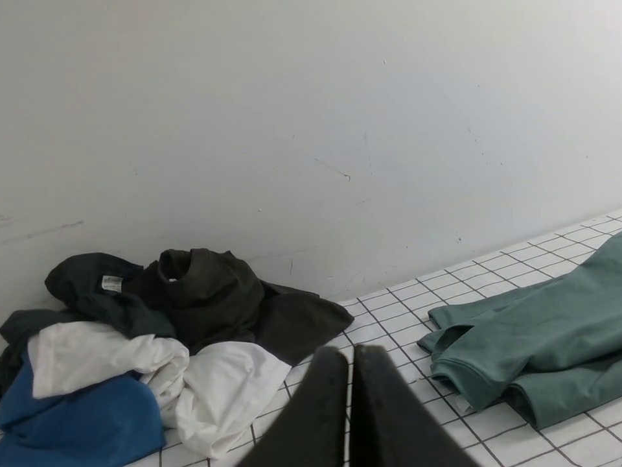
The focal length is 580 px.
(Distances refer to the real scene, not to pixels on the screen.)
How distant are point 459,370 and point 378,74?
43.1cm

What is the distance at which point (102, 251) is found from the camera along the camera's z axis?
2.547 feet

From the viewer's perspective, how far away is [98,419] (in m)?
0.642

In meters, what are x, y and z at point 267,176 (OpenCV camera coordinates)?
(-0.059, -0.077, 0.799)

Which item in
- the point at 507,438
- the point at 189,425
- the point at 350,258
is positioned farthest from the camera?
the point at 350,258

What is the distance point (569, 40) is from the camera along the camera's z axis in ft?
2.828

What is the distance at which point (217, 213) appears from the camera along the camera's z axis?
31.35 inches

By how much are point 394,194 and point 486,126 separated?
17.3 cm

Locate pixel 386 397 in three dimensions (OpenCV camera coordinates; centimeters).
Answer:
(1.2, 2.6, 9.1)

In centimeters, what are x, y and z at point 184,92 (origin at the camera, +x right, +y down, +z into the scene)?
(-15.8, -17.7, 74.6)

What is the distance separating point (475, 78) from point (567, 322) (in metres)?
0.411

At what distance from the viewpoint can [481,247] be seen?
0.919 m

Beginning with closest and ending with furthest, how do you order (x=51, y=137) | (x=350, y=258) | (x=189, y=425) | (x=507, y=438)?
(x=507, y=438), (x=189, y=425), (x=51, y=137), (x=350, y=258)

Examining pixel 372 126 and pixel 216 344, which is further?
pixel 372 126

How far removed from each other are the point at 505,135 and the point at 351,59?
26.9cm

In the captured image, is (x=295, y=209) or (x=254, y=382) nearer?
(x=254, y=382)

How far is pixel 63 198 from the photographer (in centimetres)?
74.8

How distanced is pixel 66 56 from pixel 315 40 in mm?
301

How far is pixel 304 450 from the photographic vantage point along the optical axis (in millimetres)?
77

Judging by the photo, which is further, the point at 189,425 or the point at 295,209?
the point at 295,209

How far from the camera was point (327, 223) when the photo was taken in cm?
83.8

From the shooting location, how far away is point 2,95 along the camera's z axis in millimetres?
700

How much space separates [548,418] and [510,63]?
54.5 centimetres
